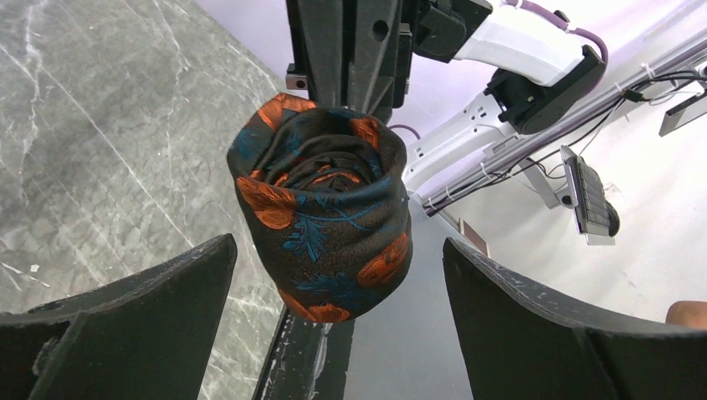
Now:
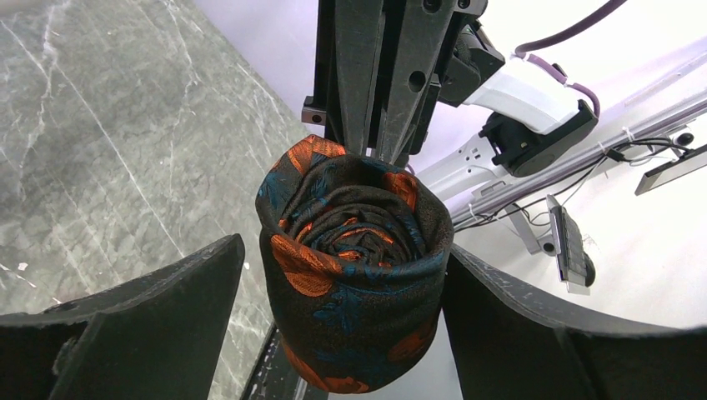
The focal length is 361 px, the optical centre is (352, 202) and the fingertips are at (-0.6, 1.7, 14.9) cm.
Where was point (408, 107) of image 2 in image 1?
[374, 58]
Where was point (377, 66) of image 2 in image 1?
[341, 22]
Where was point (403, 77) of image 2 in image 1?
[366, 28]
